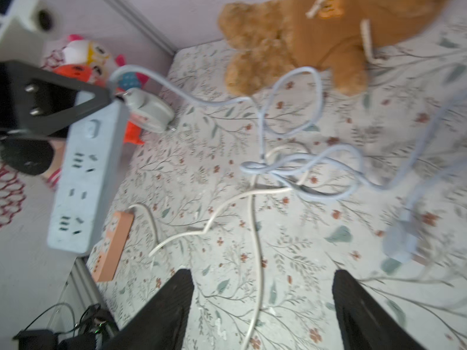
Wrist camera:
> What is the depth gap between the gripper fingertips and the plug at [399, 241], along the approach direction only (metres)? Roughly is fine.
0.11 metres
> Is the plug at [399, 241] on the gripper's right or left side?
right
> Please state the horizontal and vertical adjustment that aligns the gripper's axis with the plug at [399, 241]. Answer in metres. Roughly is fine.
right: 0.16 metres; down: 0.08 metres
